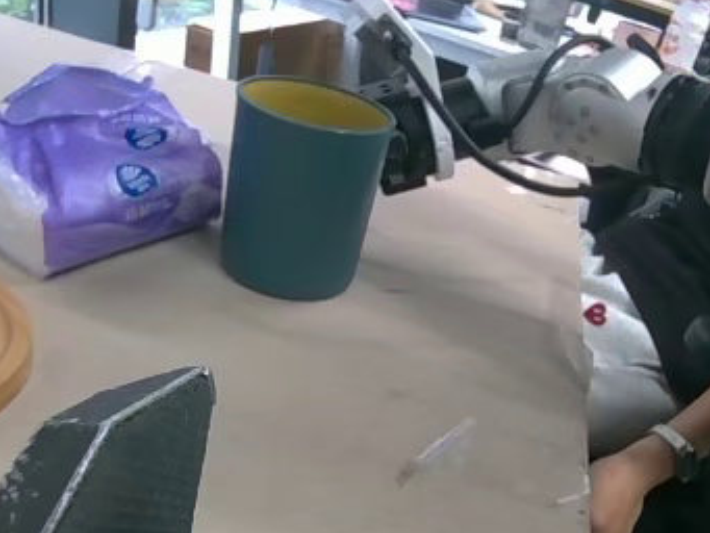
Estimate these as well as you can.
**Looking at this photo, what's the depth of the spot at pixel [665, 313]? Reply in plain English.**
That's 951mm.

**How far is the spot at pixel [140, 502] from where the picture was taken? Reply in plain English.**
78mm from the camera.

**Tell which is farther away: the spot at pixel [257, 404] or the spot at pixel [232, 292]. Reply in plain English.**
My answer is the spot at pixel [232, 292].

